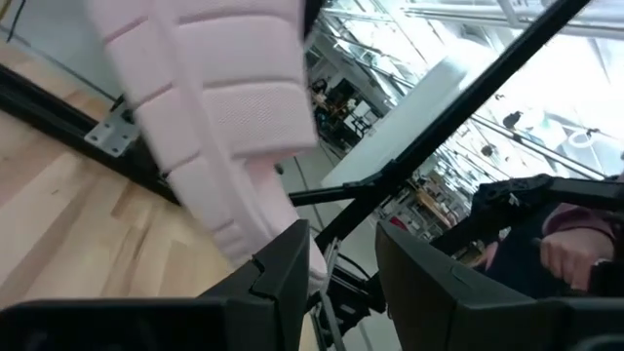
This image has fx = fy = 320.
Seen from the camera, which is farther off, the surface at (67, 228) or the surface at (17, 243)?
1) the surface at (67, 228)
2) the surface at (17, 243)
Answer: 1
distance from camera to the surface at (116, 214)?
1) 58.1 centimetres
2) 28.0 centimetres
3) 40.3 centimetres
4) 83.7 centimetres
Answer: 3
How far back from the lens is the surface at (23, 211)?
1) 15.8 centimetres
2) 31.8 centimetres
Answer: 2
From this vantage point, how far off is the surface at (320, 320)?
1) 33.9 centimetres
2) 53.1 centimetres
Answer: 2
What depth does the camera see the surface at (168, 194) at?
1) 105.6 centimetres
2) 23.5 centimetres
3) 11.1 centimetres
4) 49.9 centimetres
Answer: 4
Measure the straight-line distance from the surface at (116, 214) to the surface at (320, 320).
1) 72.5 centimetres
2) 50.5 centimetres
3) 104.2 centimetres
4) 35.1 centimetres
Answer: 4
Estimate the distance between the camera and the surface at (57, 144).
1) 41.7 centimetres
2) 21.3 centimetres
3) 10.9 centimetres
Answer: 1
